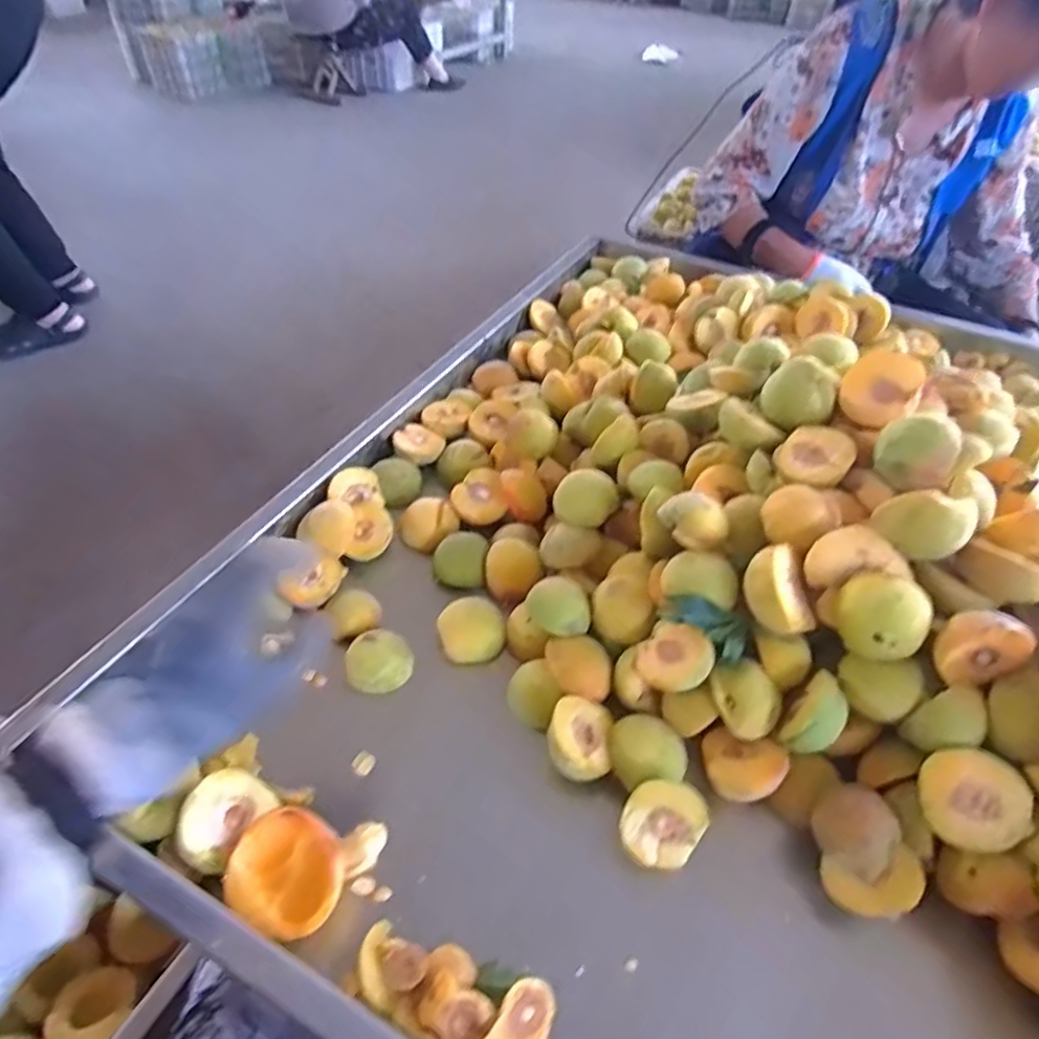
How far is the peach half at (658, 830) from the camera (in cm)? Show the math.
Endpoints: (663, 779), (663, 871)
Physical span ≈ 6.6 cm
Apparent span = 871 − 779 = 92 px
Focal length ≈ 660 px
Distance = focal length × physical span / apparent span = 660 × 6.6 / 92 = 47.3 cm
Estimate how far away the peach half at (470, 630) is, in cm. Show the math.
Endpoints: (436, 630), (506, 630)
Physical span ≈ 6.1 cm
Apparent span = 506 − 436 = 70 px
Distance = focal length × physical span / apparent span = 660 × 6.1 / 70 = 57.5 cm
